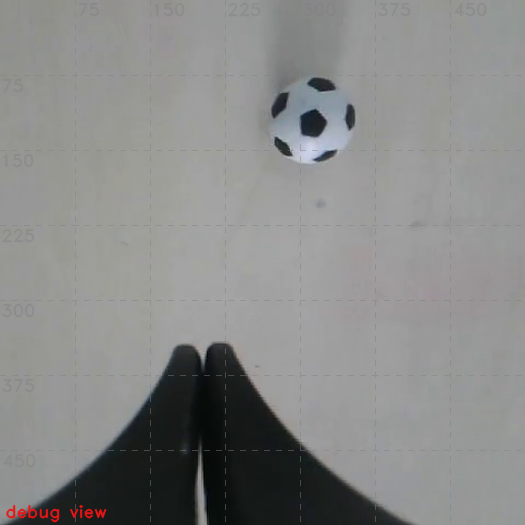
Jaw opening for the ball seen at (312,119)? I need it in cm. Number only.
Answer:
3
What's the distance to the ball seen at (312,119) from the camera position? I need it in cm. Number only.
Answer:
20
